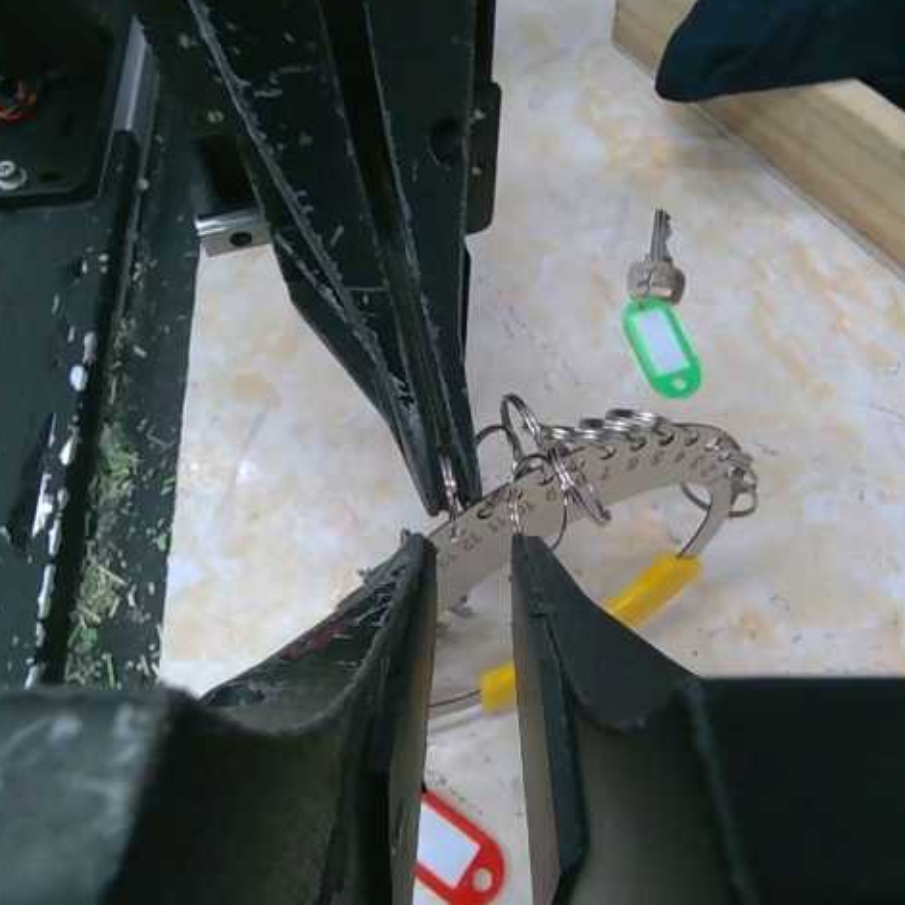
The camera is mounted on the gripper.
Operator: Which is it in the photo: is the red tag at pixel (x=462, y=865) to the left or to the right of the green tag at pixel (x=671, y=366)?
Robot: left
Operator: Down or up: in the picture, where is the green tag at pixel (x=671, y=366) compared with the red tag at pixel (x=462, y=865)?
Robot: up
